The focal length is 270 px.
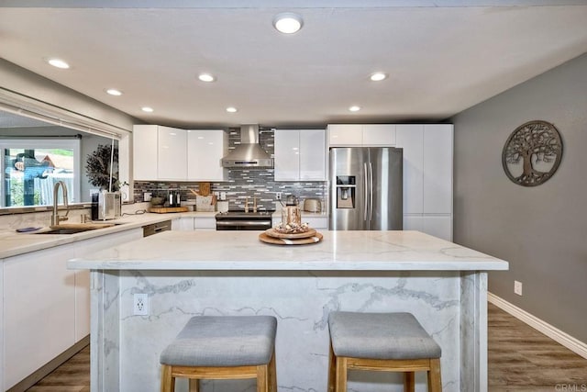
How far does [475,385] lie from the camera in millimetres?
1320

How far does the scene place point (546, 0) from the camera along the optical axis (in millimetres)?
1423

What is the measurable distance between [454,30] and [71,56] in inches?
103

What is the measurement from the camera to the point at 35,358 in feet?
5.63

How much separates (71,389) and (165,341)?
89 centimetres

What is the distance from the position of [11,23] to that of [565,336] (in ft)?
14.3

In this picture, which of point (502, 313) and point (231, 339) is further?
point (502, 313)

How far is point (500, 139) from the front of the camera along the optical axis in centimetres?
285

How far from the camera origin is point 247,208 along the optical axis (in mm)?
4086

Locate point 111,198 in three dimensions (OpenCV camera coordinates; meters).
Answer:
(-2.02, 0.03, 3.04)

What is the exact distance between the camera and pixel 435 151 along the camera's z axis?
3605 mm

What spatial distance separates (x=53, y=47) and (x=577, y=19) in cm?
328

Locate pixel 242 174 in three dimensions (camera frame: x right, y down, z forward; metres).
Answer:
(-0.80, -0.33, 4.32)

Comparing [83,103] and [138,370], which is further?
[83,103]

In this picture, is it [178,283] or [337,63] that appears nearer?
[178,283]

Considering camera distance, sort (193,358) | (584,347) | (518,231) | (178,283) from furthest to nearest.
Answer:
1. (518,231)
2. (584,347)
3. (178,283)
4. (193,358)

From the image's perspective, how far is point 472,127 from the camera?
3.26 metres

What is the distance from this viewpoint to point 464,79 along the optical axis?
96.3 inches

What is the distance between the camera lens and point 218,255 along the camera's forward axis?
126cm

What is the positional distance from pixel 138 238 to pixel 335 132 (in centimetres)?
266

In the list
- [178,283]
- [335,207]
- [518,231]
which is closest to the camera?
[178,283]

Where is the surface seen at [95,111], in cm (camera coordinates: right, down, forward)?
(-215, -92, 298)

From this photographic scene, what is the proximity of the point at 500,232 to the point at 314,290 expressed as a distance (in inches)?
97.3
